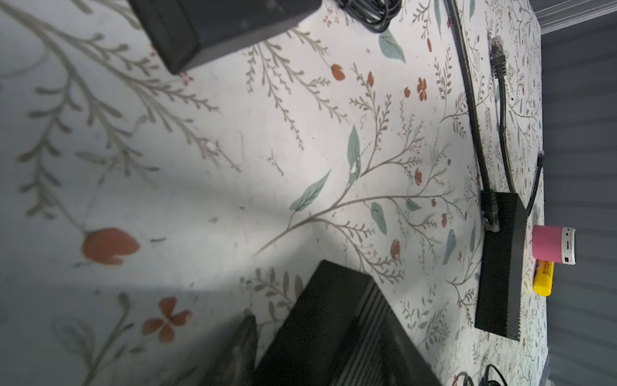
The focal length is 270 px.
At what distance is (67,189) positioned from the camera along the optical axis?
67 millimetres

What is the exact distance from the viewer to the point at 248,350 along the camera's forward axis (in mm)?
85

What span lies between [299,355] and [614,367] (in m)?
0.86

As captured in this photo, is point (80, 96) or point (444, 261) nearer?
point (80, 96)

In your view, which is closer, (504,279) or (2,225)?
(2,225)

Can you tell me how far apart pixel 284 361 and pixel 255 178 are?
61mm

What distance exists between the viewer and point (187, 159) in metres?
0.09

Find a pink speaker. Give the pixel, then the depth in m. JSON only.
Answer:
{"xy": [552, 245], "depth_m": 0.466}

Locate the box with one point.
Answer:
[333, 332]

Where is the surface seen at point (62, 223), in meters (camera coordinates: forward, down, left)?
(0.066, 0.007, 0.059)

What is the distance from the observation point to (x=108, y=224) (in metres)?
0.07

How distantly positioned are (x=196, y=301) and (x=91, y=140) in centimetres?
5.2

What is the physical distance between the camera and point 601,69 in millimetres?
530

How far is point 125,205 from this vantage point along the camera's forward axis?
0.07 metres

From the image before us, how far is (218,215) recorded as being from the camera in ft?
0.30

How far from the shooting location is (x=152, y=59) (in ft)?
0.25

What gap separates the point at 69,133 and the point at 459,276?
0.909ft

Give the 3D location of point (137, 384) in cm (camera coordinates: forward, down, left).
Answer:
(7.8, 4.9, 4.7)

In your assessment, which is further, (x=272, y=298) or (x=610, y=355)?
(x=610, y=355)
